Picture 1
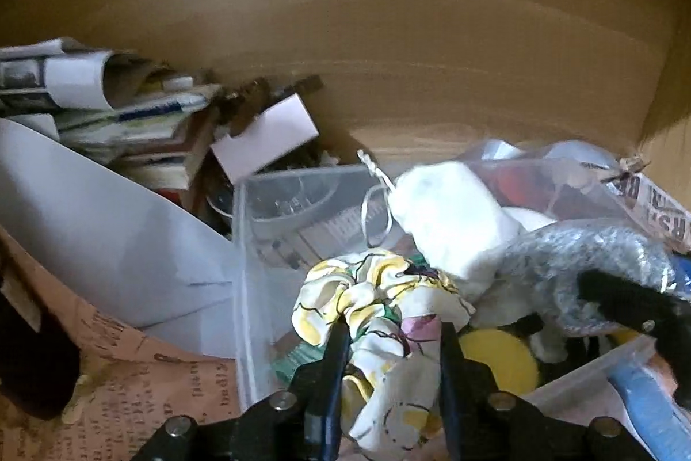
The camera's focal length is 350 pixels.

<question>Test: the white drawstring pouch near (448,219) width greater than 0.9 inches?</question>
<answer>yes</answer>
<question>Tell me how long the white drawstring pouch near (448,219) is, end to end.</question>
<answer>2.8 inches</answer>
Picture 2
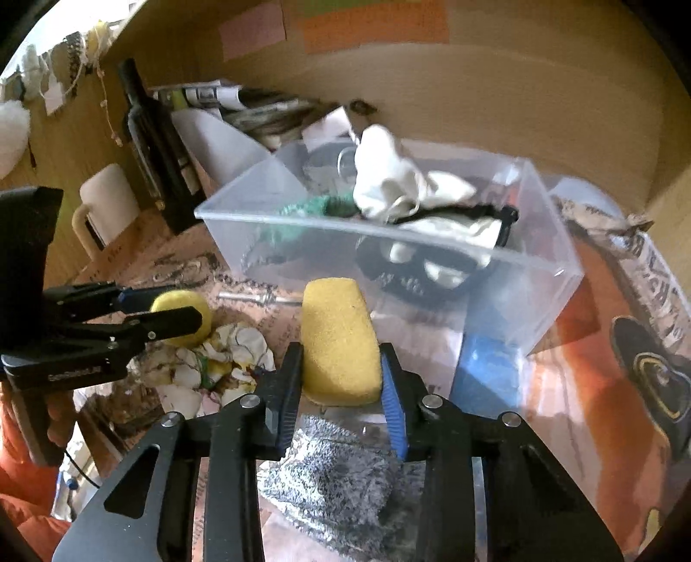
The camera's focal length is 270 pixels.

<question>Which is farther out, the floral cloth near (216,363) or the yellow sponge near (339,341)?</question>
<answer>the floral cloth</answer>
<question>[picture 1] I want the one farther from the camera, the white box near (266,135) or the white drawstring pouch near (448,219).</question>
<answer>the white box</answer>
